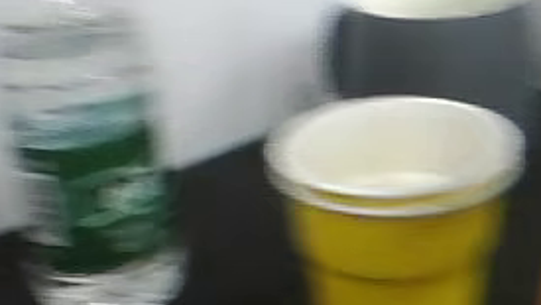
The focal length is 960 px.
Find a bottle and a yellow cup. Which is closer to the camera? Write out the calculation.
Bottle: at (69, 52), depth ≈ 34.2 cm
Yellow cup: at (384, 219), depth ≈ 28.3 cm
Compare the depths: 28.3 < 34.2
Closer to the camera: yellow cup
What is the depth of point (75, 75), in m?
0.34
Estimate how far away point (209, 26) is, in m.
0.50
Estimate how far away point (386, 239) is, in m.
0.29
